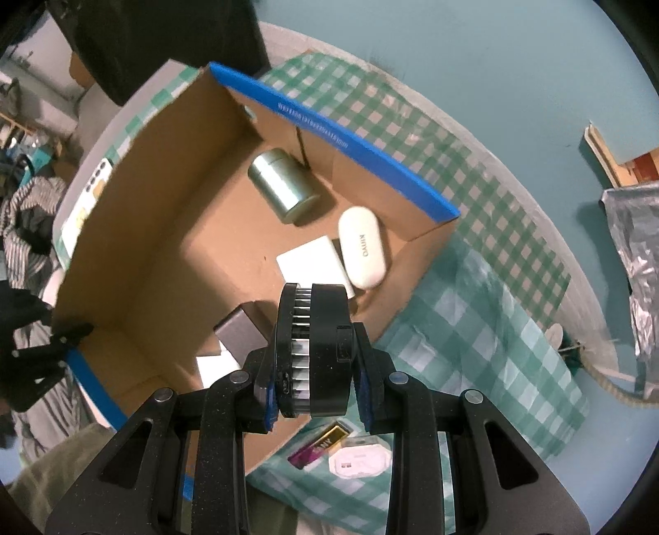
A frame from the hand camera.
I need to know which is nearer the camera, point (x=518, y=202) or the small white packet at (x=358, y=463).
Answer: The small white packet at (x=358, y=463).
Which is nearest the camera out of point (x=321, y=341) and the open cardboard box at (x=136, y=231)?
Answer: Point (x=321, y=341).
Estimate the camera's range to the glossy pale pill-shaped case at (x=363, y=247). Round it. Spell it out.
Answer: Twenty-one centimetres.
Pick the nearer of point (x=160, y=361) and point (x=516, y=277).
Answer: Point (x=160, y=361).
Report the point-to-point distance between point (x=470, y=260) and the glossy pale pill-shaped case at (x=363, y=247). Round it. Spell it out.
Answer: Twelve centimetres.
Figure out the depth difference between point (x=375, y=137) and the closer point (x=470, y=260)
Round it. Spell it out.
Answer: Thirty-six centimetres.
